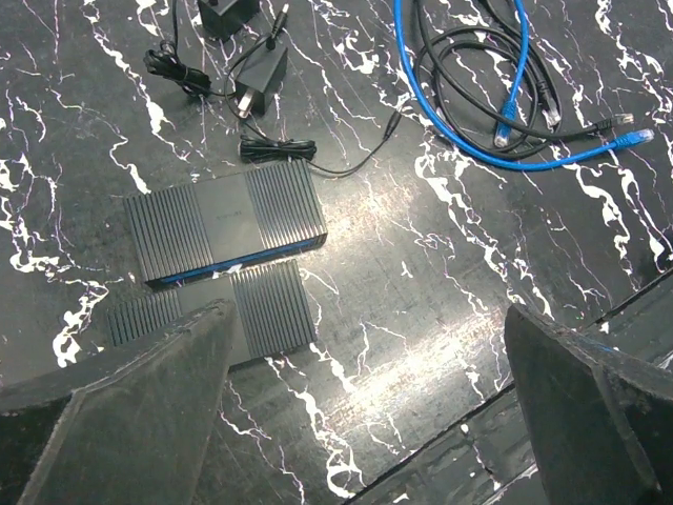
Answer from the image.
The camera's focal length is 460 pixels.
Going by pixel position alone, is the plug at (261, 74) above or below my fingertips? Above.
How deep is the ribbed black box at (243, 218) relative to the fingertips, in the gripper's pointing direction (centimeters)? 16.2cm.
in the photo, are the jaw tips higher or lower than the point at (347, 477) Higher.
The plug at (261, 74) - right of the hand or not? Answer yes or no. No.
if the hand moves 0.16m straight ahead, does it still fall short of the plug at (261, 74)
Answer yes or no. Yes.
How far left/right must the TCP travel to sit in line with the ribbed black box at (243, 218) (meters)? Left by 0.098m.
